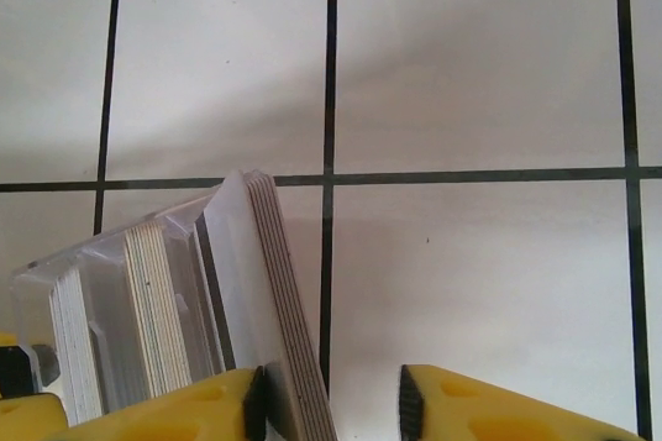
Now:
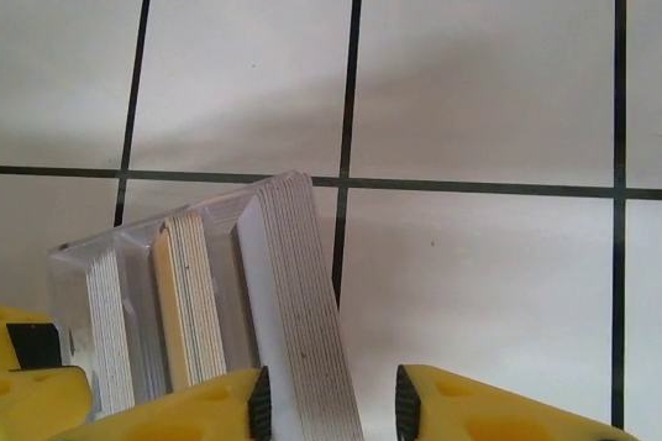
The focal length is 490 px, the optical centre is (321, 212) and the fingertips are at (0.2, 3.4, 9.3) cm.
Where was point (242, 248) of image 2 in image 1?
[214, 259]
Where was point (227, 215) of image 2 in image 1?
[194, 223]
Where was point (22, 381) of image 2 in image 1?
out of view
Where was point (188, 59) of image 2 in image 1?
[162, 59]
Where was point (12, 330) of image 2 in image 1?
out of view
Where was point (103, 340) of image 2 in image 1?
[69, 365]
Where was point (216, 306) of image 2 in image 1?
[181, 325]
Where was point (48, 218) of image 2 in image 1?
[27, 237]
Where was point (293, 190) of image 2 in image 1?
[254, 192]
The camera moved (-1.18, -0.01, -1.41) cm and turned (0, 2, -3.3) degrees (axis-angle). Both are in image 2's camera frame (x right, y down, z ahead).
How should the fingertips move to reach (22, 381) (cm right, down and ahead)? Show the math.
Same point in image 1: out of view, so can't triangulate
Estimated depth ≈ 14.6 cm
Right of the camera = (x - centre x) · depth / focal length = (22 - 321) · 14.6 / 490 = -8.9 cm
Down from the camera = (y - centre y) · depth / focal length = (381 - 212) · 14.6 / 490 = 5.0 cm
Offset = (right, down, depth) - fingertips = (-8.9, 5.0, 14.6) - (0.2, 3.4, 9.3) = (-9.1, 1.6, 5.3) cm
Is that point where the fingertips would close? no
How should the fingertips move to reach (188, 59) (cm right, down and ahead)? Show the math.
Same point in image 1: (162, 59)
Lens distortion: small
Corrected for the turn = (162, 59) rotated by (0, -2, 3.3) degrees = (152, 48)
Disparity in x = 152 - 188 = -36 px
Pixels from centre = 152 - 321 = -169 px
Depth = (focal length · move right - pixels from centre · move ahead) / disparity = (490 · (-1.18) - (-169) · (-1.41)) / (-36) = (-578.2 - 238.29) / (-36) = -816.49 / (-36) = 22.7 cm
Right of the camera = (x - centre x) · depth / focal length = (188 - 321) · 22.7 / 490 = -6.2 cm
Down from the camera = (y - centre y) · depth / focal length = (59 - 212) · 22.7 / 490 = -7.1 cm
Offset = (right, down, depth) - fingertips = (-6.2, -7.1, 22.7) - (0.2, 3.4, 9.3) = (-6.4, -10.5, 13.4) cm
Is that point where the fingertips would close? no
